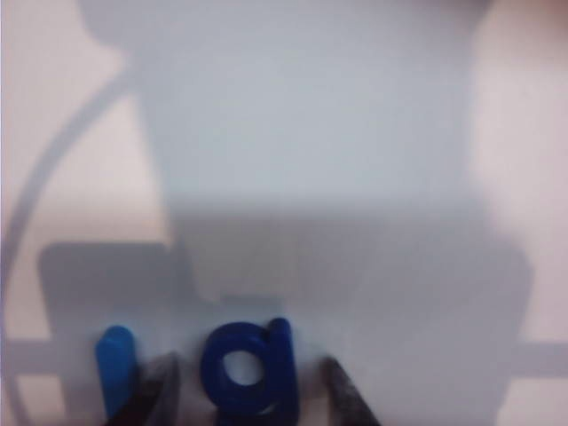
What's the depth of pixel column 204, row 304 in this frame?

94 mm

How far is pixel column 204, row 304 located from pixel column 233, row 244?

17 mm

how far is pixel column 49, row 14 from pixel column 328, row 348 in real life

91 mm

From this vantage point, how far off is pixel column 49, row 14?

74 mm

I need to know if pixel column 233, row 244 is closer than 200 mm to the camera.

yes

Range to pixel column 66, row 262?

90 mm

